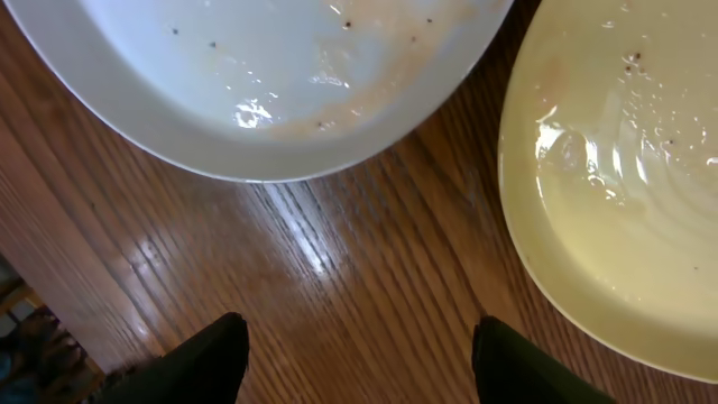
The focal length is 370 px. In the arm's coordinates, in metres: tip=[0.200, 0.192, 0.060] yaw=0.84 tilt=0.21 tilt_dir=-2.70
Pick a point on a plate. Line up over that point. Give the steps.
Plate: pixel (609, 146)
Where the gripper would land: (389, 224)
Error right in the picture ≈ 0.074 m
Error up in the picture ≈ 0.040 m
Picture right, in the arm's axes = (cos(yaw), sin(yaw)) = (cos(0.84), sin(0.84)) = (0.667, 0.745)
Picture up, in the arm's axes = (-sin(yaw), cos(yaw)) = (-0.745, 0.667)
Move = error right × picture right + error up × picture up = 0.074 × (0.667, 0.745) + 0.040 × (-0.745, 0.667) = (0.020, 0.082) m
Target = tip + move = (0.200, 0.192) + (0.020, 0.082) = (0.220, 0.274) m
Length of the move = √(0.020² + 0.082²) = 0.084 m
Lined up before the move (within 0.02 m)? 0.084 ≥ 0.02, so no
